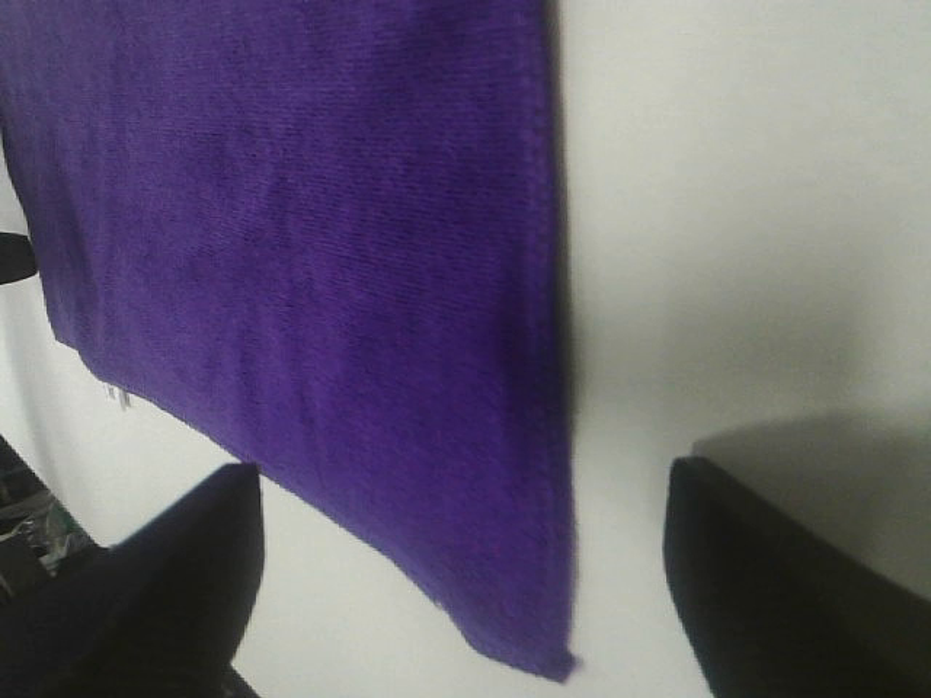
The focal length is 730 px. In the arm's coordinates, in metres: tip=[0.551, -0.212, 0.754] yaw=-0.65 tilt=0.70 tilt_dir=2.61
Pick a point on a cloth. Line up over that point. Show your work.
Cloth: pixel (288, 199)
Going straight down, the gripper lands at: (544, 449)
Offset right in the image ≈ -0.085 m
Offset up in the image ≈ 0.029 m
Image right, in the arm's axes = (cos(yaw), sin(yaw)) = (cos(-0.65), sin(-0.65)) = (0.796, -0.605)
Image up, in the arm's axes = (-sin(yaw), cos(yaw)) = (0.605, 0.796)
Move = offset right × image right + offset up × image up = -0.085 × (0.796, -0.605) + 0.029 × (0.605, 0.796) = (-0.050, 0.075) m
Target = tip + move = (0.551, -0.212) + (-0.050, 0.075) = (0.501, -0.137) m
Length of the move = √((-0.050)² + 0.075²) = 0.090 m
Lined up before moving (within 0.02 m)? 0.090 ≥ 0.02, so no
